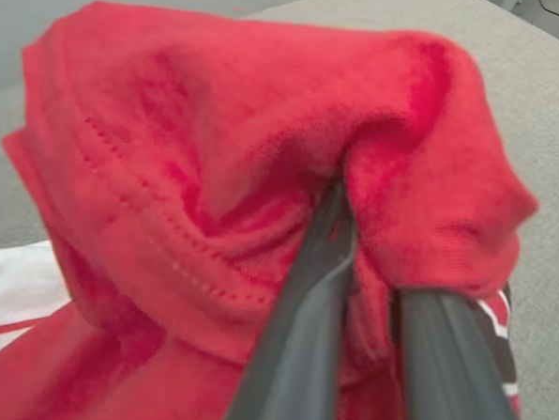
Input: What distance separates the white sleeve at (9, 280) from the camera (m)? Number only.
Output: 0.235
Input: Measure the white sleeve at (9, 280) to the point at (548, 280), straight line. I need it in m. Number only.
Output: 0.292
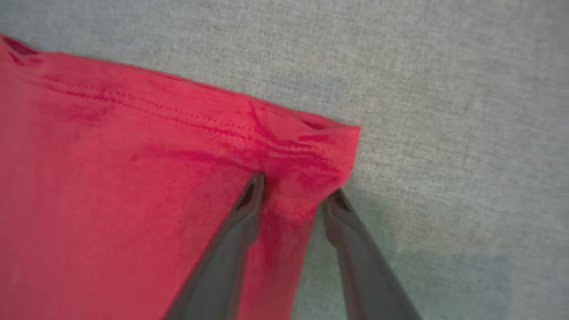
Input: What distance separates the point at (473, 184) from the camera (m)? Number only.
Output: 0.088
Input: Measure the point at (401, 134) to the point at (467, 80), straight line. I need it in m. Number only.
Output: 0.033
